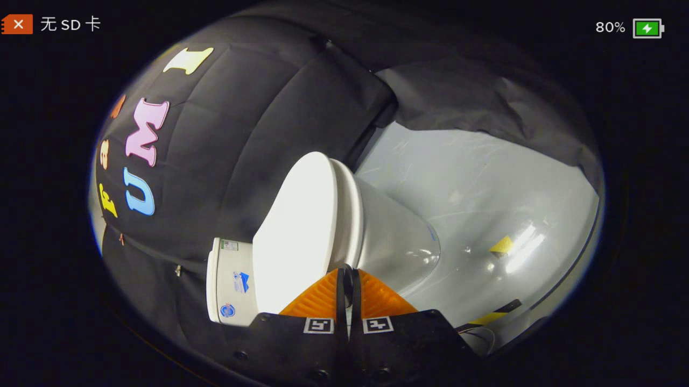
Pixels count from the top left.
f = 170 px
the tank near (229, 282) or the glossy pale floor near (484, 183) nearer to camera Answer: tank
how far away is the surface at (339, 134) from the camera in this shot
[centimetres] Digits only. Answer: 83.2
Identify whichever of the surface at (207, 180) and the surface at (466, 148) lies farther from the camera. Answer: surface at (207, 180)
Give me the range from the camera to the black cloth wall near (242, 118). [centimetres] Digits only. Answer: 55.4
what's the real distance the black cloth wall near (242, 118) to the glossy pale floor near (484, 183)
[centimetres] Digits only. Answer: 94.8
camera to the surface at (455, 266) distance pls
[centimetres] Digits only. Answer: 37.2
